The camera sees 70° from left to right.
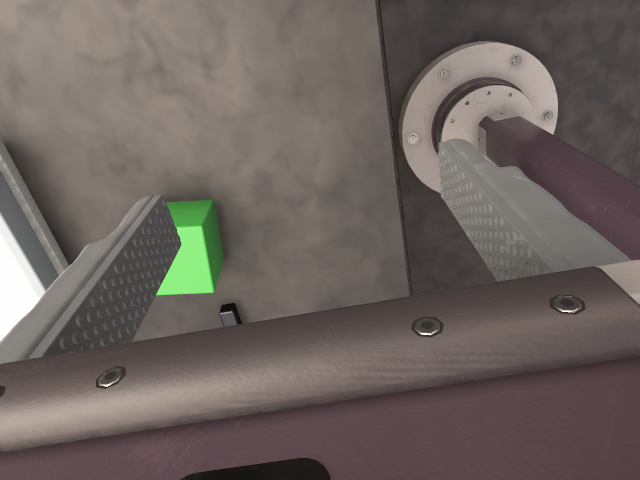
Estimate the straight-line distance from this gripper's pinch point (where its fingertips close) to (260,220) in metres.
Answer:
0.205

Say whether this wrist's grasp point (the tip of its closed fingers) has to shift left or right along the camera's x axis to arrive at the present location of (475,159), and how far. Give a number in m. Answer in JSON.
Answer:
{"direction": "right", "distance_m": 0.059}

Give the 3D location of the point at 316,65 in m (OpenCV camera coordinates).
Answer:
(-0.003, -0.126, 0.327)

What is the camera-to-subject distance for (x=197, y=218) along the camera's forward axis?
1.126 ft

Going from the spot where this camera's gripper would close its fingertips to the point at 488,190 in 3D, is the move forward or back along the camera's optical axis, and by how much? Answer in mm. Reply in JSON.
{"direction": "back", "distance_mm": 54}

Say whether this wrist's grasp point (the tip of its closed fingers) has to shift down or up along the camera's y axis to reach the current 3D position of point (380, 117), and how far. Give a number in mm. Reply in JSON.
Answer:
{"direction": "up", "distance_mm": 75}

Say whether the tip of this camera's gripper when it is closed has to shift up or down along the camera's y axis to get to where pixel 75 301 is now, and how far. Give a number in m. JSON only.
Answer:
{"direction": "down", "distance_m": 0.034}

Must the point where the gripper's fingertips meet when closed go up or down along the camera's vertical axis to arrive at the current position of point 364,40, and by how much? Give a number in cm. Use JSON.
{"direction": "up", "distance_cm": 12.3}

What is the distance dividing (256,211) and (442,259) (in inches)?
38.70

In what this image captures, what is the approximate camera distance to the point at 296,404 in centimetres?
6.1

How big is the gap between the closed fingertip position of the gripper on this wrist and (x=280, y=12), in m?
0.187

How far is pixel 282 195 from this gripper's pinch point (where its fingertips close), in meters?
0.192

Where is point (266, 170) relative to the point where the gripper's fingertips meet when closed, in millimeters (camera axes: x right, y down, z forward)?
(-36, -38, 179)

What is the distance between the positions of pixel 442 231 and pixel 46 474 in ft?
4.049

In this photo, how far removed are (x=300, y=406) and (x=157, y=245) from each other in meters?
0.124

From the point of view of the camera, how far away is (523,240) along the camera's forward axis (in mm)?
106

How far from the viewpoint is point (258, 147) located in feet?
1.165

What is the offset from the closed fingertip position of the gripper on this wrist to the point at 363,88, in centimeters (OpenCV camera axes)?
(3.9, -9.4, 15.1)

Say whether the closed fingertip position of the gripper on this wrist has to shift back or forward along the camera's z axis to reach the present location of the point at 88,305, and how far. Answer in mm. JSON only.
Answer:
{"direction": "back", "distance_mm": 64}

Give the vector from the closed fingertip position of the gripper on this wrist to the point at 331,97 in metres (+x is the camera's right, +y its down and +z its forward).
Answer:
(0.015, -0.088, 0.153)
